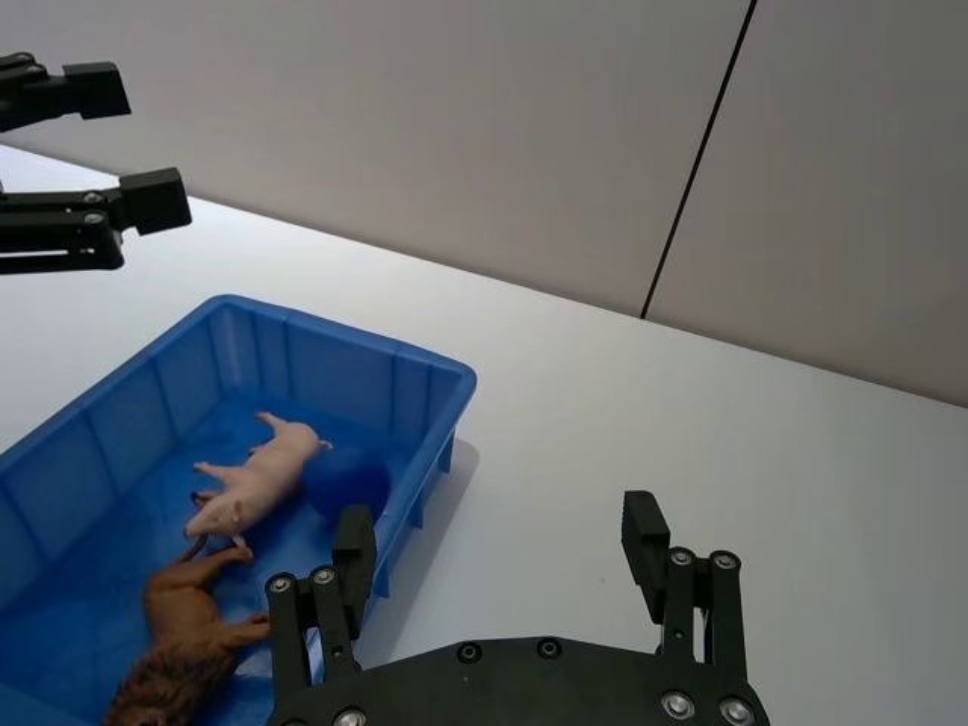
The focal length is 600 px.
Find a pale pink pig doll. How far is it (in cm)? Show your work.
Pixel: (257, 484)
Opposite edges: (193, 535), (295, 422)
Apparent size = √((295 - 193)² + (535 - 422)²) = 152 px
Physical size ≈ 8.6 cm
Distance from the camera = focal length × physical size / apparent size = 600 × 8.6 / 152 = 33.9 cm
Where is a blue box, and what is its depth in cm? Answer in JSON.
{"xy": [96, 505], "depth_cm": 31.6}
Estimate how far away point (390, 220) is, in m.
0.592
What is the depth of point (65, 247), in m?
0.180
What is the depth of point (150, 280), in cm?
50.9
